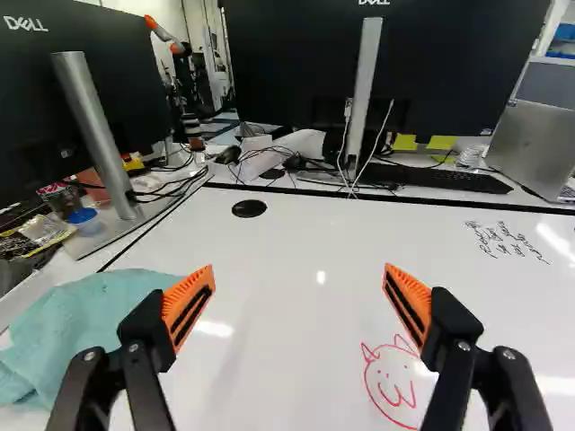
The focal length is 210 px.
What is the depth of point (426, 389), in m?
0.237
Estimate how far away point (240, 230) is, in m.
0.476
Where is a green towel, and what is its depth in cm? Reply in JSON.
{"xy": [76, 318], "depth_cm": 25.6}
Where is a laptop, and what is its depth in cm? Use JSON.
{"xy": [532, 148], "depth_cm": 61.4}
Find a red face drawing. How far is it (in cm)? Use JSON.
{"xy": [388, 373], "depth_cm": 25.1}
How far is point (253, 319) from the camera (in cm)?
30.5
